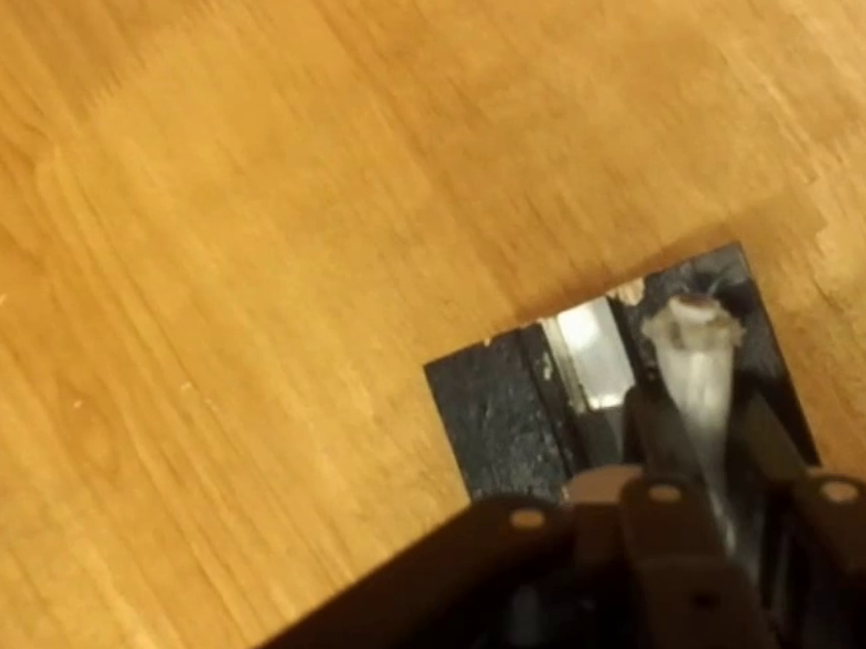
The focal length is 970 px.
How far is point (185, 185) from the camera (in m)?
0.272
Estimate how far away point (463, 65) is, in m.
0.251
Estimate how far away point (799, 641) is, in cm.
13.0
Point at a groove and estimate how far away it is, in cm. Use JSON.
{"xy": [598, 357], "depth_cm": 19.2}
